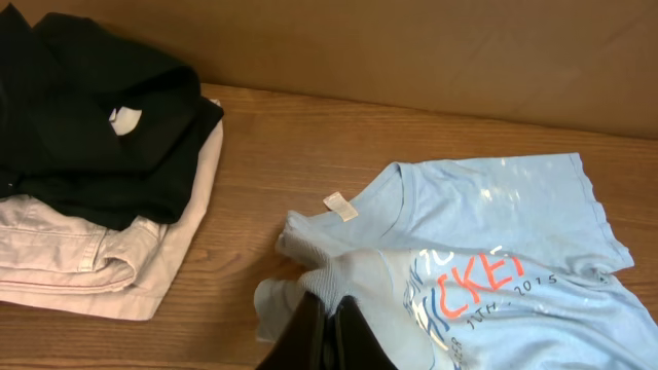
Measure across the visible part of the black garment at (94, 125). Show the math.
True span ≈ 17.7 cm
Opposite edges: (70, 215), (118, 38)
Span in pixels = √((118 - 70)² + (215 - 38)²) = 183 px
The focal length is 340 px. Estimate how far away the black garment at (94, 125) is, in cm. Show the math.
Depth = focal length · true span / span in pixels = 340 · 17.7 / 183 = 32.9 cm
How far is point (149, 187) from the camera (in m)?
0.32
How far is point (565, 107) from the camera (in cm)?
52.8
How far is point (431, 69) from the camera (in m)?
0.45
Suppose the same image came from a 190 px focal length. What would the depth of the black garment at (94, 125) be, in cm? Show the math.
Depth = focal length · true span / span in pixels = 190 · 17.7 / 183 = 18.4 cm
